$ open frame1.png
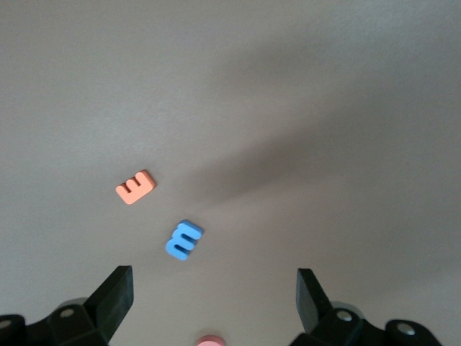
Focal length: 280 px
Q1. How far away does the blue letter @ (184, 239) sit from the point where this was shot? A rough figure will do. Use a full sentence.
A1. The depth of the blue letter @ (184, 239) is 27cm.

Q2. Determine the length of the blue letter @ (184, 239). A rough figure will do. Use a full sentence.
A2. The real-world length of the blue letter @ (184, 239) comes to approximately 4cm.

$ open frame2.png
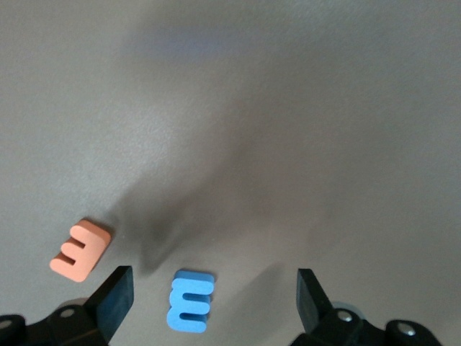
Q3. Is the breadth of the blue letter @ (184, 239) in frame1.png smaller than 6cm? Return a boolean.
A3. True

